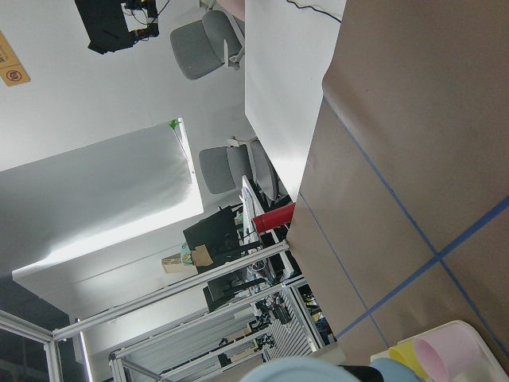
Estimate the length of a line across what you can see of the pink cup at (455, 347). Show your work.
True size ≈ 9.9 cm
Edges: (421, 365), (475, 337)
Size in the image = √((475 − 421)² + (365 − 337)²) = 61 px
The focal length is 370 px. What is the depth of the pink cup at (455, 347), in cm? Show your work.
Depth = focal length × true size ÷ size in the image = 370 × 9.9 ÷ 61 = 60.0 cm
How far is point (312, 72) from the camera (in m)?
1.04
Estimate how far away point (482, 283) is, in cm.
54.2
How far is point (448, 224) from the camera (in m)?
0.57
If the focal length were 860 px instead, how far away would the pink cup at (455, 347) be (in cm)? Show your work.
Depth = focal length × true size ÷ size in the image = 860 × 9.9 ÷ 61 = 139.6 cm
